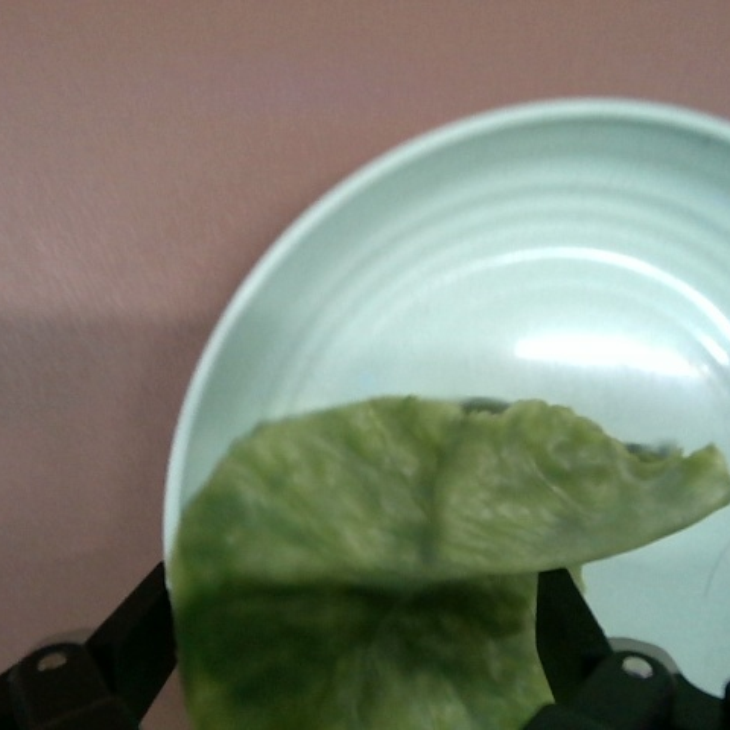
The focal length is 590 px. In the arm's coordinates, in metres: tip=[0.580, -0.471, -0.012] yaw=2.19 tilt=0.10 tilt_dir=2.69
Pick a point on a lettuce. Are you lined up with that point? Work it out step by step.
Lettuce: at (411, 577)
Spot straight below the gripper: (364, 594)
Error right in the picture ≈ 0.012 m
Error up in the picture ≈ 0.010 m
Picture right, in the arm's axes = (cos(yaw), sin(yaw)) = (cos(2.19), sin(2.19)) = (-0.580, 0.814)
Picture up, in the arm's axes = (-sin(yaw), cos(yaw)) = (-0.814, -0.580)
Move = error right × picture right + error up × picture up = 0.012 × (-0.580, 0.814) + 0.010 × (-0.814, -0.580) = (-0.015, 0.004) m
Goal = tip + move = (0.580, -0.471) + (-0.015, 0.004) = (0.565, -0.467) m
Length of the move = √((-0.015)² + 0.004²) = 0.016 m
Lined up (within 0.02 m)? 0.016 < 0.02, so yes
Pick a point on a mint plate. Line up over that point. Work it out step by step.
Mint plate: at (641, 259)
Spot straight below the gripper: (364, 594)
Error right in the picture ≈ 0.078 m
Error up in the picture ≈ 0.092 m
Picture right, in the arm's axes = (cos(yaw), sin(yaw)) = (cos(2.19), sin(2.19)) = (-0.580, 0.814)
Picture up, in the arm's axes = (-sin(yaw), cos(yaw)) = (-0.814, -0.580)
Move = error right × picture right + error up × picture up = 0.078 × (-0.580, 0.814) + 0.092 × (-0.814, -0.580) = (-0.120, 0.010) m
Goal = tip + move = (0.580, -0.471) + (-0.120, 0.010) = (0.460, -0.461) m
Length of the move = √((-0.120)² + 0.010²) = 0.120 m
Already lined up (within 0.02 m)? 0.120 ≥ 0.02, so no
